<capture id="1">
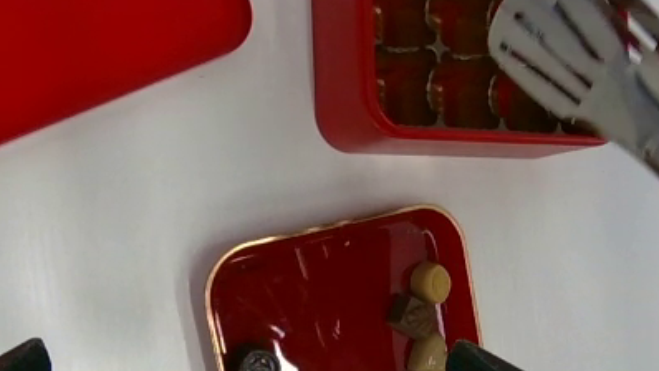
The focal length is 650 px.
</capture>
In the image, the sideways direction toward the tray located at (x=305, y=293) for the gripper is right.
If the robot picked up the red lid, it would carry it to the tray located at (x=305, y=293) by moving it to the right in the frame.
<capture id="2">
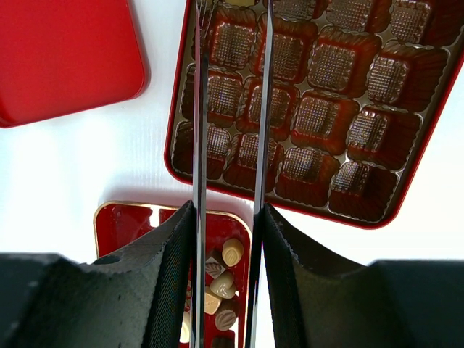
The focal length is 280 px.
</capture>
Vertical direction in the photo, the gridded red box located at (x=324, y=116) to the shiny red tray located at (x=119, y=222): down.
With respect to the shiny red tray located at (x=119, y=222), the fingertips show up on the right side of the frame.
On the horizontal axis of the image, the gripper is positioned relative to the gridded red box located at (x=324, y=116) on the left.
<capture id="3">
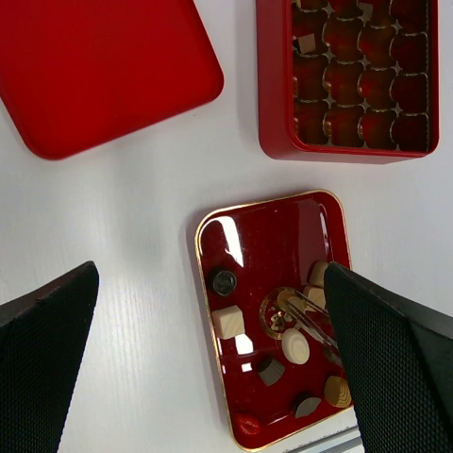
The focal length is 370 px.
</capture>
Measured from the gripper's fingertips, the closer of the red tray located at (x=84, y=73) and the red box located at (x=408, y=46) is the red tray.
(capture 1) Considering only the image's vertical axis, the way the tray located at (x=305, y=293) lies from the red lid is down.
